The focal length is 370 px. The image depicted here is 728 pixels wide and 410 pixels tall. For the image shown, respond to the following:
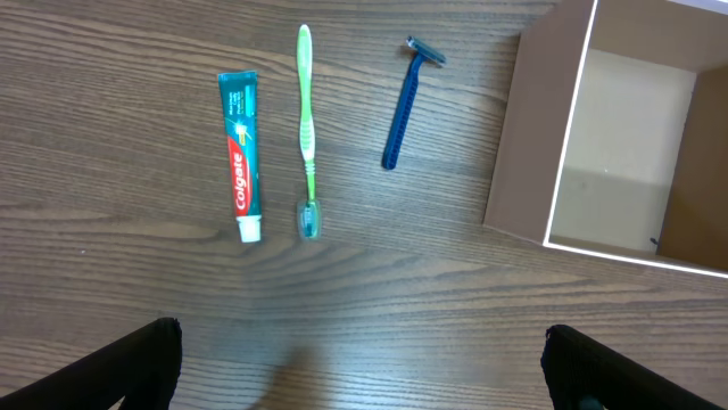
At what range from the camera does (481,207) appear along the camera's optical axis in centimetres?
35.0

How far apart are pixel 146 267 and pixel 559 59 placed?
1.242 feet

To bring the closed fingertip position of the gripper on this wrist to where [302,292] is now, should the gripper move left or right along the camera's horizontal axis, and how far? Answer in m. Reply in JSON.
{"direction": "left", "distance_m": 0.058}

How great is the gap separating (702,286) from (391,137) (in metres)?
0.357

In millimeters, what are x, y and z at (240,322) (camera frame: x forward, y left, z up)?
(338, 115, -107)

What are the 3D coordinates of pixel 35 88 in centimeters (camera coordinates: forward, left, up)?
(30.8, 27.8, 9.9)

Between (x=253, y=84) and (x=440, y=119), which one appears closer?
(x=253, y=84)

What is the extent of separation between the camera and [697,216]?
0.329 m

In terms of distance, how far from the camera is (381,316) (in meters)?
0.349

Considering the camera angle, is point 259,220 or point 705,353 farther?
point 705,353

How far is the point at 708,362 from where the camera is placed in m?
0.384

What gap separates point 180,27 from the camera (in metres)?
0.315

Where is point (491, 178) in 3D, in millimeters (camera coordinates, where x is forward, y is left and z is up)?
(349, -119, 26)

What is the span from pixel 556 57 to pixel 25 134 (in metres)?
0.435

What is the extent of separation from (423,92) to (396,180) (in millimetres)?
84

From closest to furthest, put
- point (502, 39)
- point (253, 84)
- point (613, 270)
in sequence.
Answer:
1. point (253, 84)
2. point (502, 39)
3. point (613, 270)

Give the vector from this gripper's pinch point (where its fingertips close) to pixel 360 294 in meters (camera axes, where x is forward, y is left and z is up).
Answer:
(0.251, 0.004, -0.049)

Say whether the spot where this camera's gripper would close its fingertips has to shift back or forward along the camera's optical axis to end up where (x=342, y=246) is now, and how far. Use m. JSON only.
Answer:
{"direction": "forward", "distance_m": 0.246}

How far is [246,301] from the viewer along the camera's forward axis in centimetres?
33.7

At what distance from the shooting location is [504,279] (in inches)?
14.08

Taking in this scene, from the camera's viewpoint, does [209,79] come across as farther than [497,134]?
No

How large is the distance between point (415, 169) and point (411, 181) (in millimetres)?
12

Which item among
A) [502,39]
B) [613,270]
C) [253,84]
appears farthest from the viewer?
[613,270]

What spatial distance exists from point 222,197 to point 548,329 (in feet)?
1.109

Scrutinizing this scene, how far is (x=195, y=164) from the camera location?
32.4cm

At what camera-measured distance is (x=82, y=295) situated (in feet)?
1.062

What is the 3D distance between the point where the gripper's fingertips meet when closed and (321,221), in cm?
24.6
